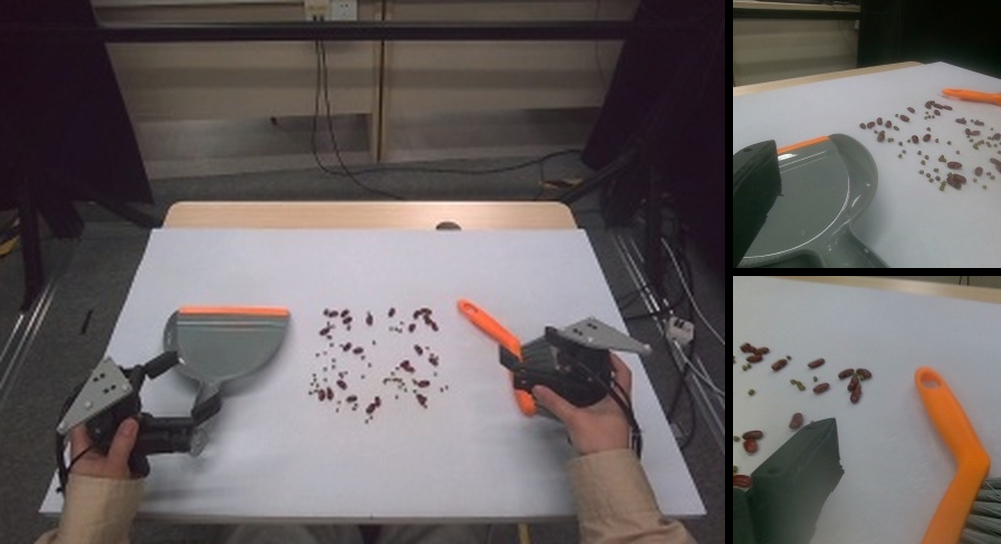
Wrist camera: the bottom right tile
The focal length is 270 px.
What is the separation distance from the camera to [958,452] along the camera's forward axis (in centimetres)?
16.9

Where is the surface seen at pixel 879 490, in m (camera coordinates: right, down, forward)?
(0.008, 0.049, 0.167)

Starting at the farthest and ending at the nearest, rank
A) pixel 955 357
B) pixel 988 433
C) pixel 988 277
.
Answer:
pixel 988 277 > pixel 955 357 > pixel 988 433

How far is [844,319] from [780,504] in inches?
12.36

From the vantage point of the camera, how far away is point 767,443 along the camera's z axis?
21.6 centimetres

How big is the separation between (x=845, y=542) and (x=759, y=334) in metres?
0.286

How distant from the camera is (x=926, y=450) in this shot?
182 millimetres

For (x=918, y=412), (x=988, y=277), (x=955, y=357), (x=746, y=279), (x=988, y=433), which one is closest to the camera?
(x=988, y=433)

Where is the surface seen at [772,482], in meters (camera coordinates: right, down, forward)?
(-0.022, 0.017, 0.069)

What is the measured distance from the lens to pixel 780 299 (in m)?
0.435

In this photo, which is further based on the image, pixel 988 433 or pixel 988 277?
pixel 988 277

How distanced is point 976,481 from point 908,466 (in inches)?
1.75

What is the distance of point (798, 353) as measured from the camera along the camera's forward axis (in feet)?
1.010

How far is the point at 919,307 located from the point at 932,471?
24.5 cm

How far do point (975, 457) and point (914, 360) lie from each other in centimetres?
12.8

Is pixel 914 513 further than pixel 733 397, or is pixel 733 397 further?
pixel 733 397

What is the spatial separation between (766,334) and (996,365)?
0.269 m

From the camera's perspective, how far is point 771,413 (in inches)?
9.50

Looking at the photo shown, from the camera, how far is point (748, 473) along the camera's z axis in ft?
0.653

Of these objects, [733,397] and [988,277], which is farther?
[988,277]

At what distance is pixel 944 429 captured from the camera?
7.27 inches

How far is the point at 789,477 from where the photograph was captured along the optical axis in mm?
70

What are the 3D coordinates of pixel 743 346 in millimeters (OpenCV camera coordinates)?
(-133, -70, 332)
